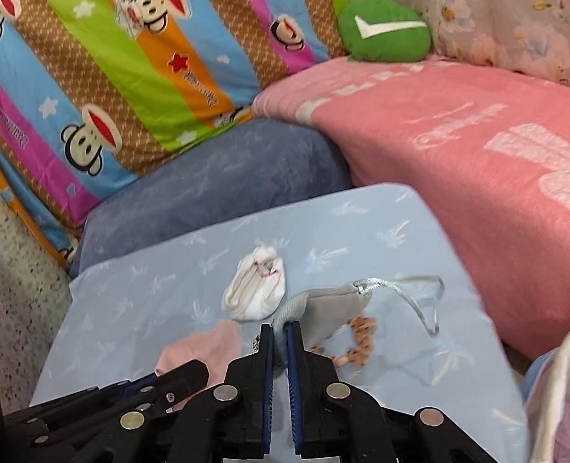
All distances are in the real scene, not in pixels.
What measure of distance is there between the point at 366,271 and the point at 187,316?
0.745 feet

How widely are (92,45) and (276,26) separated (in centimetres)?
58.1

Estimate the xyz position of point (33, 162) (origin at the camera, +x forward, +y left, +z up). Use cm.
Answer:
(64.6, 75.0, 23.5)

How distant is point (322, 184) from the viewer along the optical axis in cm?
74.1

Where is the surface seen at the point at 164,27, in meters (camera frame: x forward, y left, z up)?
(0.678, 0.345, 0.616)

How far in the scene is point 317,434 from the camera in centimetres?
6.3

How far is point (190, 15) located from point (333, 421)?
3.263 feet

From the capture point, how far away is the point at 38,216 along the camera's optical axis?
72.2cm

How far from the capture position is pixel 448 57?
0.858 meters

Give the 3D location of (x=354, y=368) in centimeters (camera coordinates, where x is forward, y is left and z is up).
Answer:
(24.0, -6.2, -12.0)

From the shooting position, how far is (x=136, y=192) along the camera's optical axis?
0.830 metres

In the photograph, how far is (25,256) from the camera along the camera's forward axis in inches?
25.56

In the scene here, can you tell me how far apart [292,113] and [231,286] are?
61.8cm

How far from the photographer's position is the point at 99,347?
362mm

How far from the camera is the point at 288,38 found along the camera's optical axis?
86.5 cm

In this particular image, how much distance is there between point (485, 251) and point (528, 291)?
0.090 meters

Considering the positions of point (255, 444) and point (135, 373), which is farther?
point (135, 373)

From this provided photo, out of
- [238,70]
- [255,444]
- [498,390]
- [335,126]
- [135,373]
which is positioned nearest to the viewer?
[255,444]

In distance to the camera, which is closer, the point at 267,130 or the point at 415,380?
the point at 415,380

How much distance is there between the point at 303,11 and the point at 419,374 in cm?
112.3

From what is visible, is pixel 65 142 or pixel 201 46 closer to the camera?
pixel 65 142

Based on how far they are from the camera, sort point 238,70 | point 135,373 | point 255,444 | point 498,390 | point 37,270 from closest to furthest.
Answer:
point 255,444 < point 498,390 < point 135,373 < point 37,270 < point 238,70

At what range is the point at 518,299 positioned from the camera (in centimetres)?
30.7
